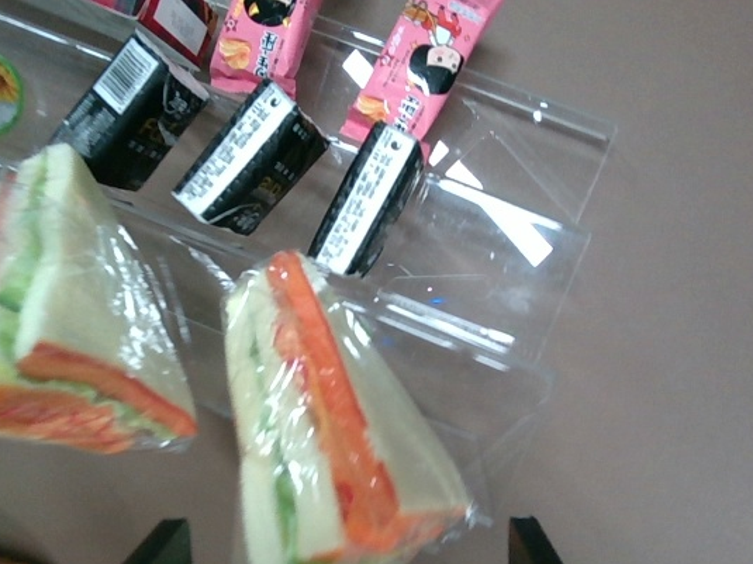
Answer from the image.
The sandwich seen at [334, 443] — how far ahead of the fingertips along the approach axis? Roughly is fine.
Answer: Approximately 2 cm.
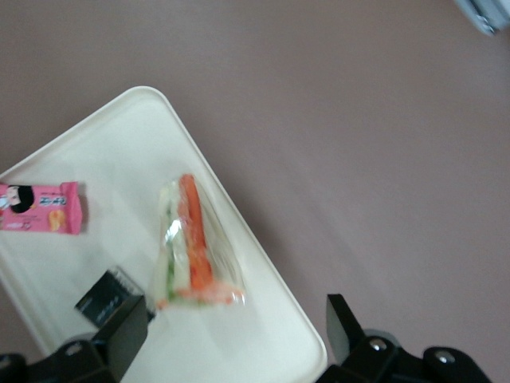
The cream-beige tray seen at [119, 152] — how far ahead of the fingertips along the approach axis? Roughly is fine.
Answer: Approximately 21 cm.
